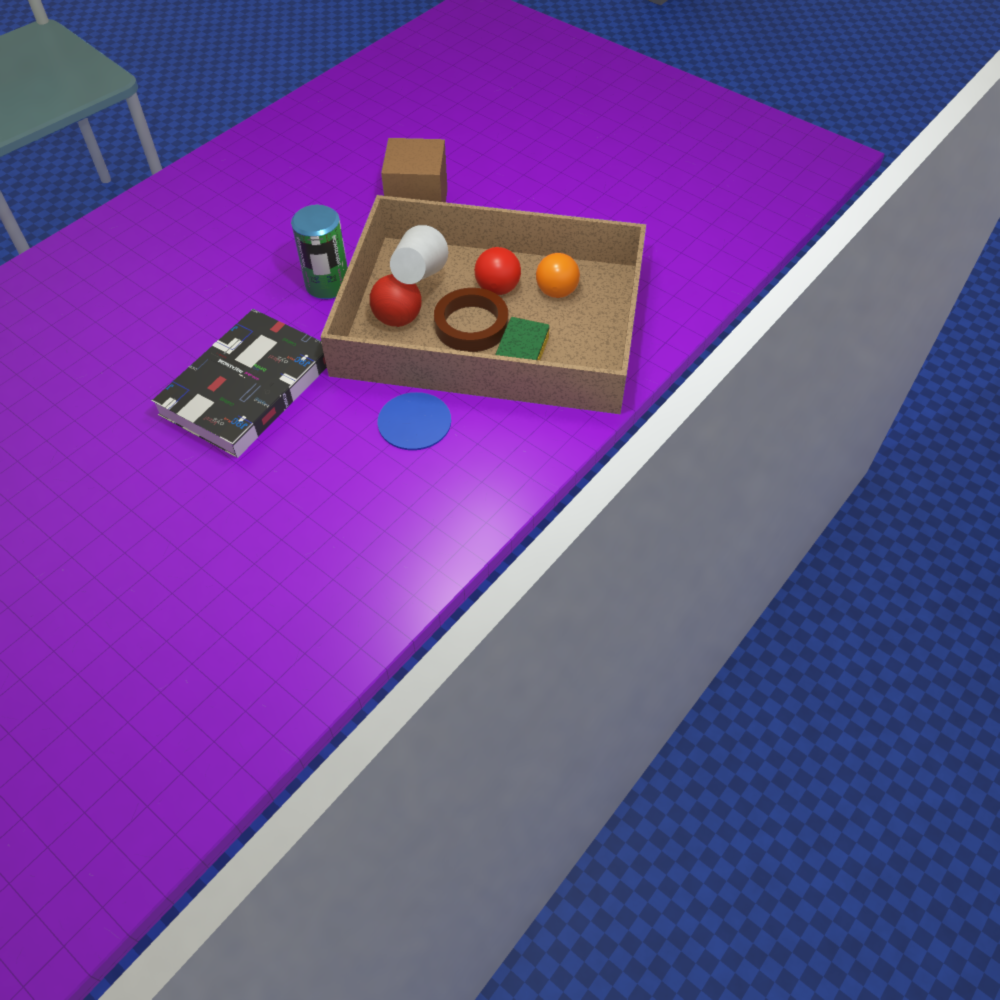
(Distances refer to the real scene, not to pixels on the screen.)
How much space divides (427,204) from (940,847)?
4.500 ft

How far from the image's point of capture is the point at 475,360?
3.988ft

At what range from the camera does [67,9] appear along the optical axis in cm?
327.7

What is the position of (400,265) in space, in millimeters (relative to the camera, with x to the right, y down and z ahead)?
(-133, -314, 1265)

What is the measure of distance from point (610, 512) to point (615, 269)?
852 mm

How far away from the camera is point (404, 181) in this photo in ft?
4.65

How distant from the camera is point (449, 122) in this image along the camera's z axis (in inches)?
64.49

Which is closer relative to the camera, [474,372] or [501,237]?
[474,372]

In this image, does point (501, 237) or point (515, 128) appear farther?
point (515, 128)

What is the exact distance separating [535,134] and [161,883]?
1282mm

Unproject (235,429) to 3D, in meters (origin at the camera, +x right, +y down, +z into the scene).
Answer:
(-0.336, -0.090, 1.200)

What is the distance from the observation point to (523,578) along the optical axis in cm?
59.4

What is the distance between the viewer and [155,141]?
9.274ft

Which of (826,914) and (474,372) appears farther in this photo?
(826,914)

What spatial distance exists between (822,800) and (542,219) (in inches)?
43.85

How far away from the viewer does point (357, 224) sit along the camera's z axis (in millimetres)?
1479

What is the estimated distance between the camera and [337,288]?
136.7cm
